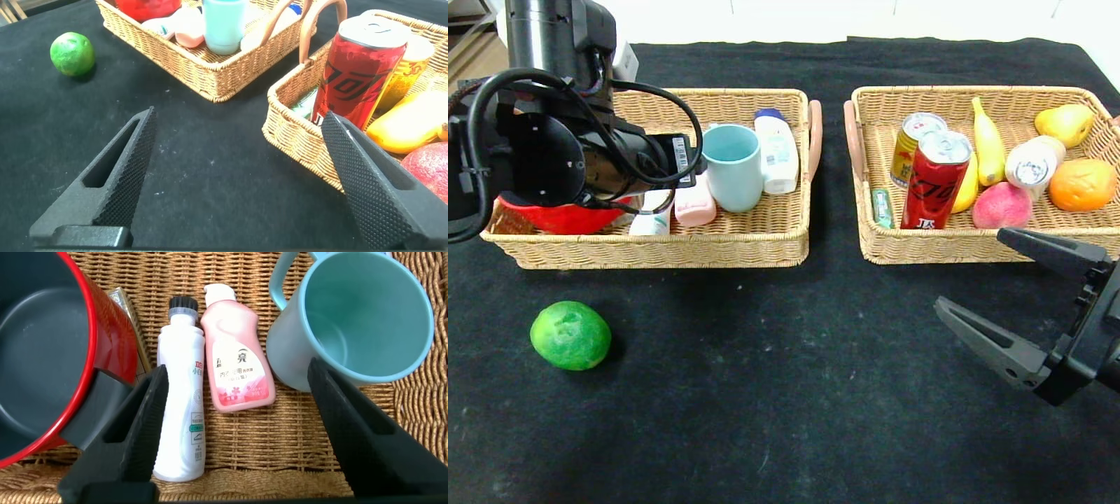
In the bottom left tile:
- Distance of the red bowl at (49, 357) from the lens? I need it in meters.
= 0.173
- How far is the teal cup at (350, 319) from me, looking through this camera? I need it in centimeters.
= 17.8
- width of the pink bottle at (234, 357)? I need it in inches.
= 1.8
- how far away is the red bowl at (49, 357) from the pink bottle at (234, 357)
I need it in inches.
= 5.7
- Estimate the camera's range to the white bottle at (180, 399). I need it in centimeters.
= 17.9
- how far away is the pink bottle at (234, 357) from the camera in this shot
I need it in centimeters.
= 18.4
